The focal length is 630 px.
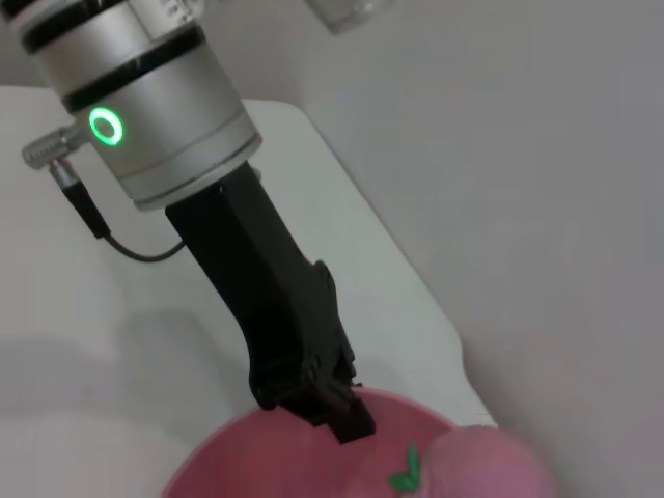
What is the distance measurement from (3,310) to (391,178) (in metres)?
0.366

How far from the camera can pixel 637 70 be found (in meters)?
0.406

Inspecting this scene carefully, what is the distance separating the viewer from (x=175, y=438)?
408 millimetres

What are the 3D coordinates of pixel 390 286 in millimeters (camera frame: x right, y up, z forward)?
(49, -35, 594)

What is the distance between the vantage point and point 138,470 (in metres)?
0.384

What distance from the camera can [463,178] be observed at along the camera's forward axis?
1.802 feet

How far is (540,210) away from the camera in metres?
0.483

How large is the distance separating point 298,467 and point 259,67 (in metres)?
0.590

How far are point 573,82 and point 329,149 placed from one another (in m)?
0.340

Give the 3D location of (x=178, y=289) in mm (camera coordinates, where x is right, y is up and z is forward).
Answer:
(-128, -32, 504)

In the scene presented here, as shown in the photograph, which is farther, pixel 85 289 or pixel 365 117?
pixel 365 117

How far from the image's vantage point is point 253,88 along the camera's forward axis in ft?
2.821

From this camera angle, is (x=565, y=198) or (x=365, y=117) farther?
(x=365, y=117)

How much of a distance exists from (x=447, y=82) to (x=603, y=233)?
0.196 metres

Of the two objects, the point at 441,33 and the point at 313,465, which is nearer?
the point at 313,465

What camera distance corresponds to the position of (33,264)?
478 mm

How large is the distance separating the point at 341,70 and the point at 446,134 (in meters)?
0.181

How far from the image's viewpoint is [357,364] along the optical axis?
0.505 metres

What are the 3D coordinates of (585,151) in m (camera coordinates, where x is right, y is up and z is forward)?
(0.173, 0.069, 0.444)

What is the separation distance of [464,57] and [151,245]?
1.007ft

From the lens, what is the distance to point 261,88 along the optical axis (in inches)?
33.12
